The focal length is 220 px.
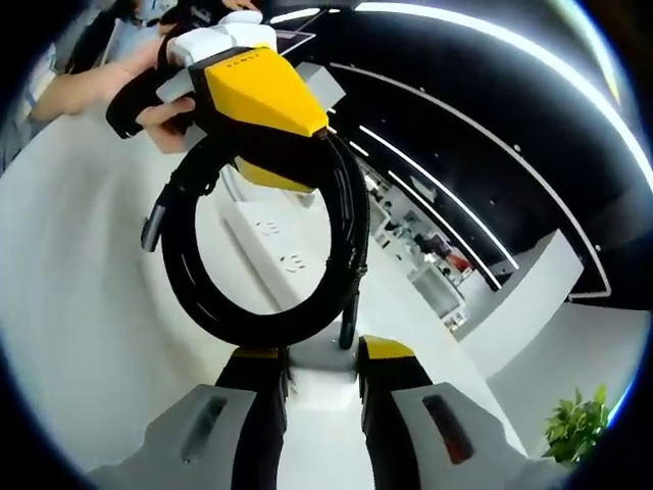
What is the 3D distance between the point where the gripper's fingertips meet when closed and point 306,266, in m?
0.093

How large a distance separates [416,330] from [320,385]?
446 mm

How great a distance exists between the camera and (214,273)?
15.2 centimetres

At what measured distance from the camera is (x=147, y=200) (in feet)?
0.438

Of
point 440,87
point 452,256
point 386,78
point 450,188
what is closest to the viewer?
point 440,87

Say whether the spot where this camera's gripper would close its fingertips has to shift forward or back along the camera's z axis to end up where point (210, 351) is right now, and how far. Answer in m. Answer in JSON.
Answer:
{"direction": "back", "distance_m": 0.027}

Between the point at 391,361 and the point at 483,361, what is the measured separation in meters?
2.995

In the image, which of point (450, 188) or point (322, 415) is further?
point (450, 188)

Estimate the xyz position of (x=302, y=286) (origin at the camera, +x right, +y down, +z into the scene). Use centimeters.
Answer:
(-1.9, 3.6, 18.5)

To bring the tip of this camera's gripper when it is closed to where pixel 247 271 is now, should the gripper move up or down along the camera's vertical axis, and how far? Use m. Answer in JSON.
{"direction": "up", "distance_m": 0.032}

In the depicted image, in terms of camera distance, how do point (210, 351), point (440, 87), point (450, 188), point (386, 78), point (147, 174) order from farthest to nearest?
point (450, 188)
point (386, 78)
point (440, 87)
point (147, 174)
point (210, 351)

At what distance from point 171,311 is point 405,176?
212.57 inches

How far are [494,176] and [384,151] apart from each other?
286.1 cm

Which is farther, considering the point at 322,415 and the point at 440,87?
the point at 440,87

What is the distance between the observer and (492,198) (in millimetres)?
2855

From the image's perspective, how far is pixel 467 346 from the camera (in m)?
2.030

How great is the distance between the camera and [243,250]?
0.206 meters

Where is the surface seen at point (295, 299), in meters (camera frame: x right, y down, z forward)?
(-0.024, 0.045, 0.174)

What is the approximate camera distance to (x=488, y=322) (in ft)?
6.408

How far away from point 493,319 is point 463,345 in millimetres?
496

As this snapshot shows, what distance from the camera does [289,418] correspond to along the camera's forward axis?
0.330 ft

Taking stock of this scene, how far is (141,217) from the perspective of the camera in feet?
0.389

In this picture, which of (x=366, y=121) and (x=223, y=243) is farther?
(x=366, y=121)

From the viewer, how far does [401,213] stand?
5008mm

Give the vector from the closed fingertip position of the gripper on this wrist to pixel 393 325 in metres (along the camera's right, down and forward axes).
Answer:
(0.113, 0.091, 0.234)

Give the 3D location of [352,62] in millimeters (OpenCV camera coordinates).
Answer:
(535, -3526, 3066)

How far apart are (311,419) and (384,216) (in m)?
2.412
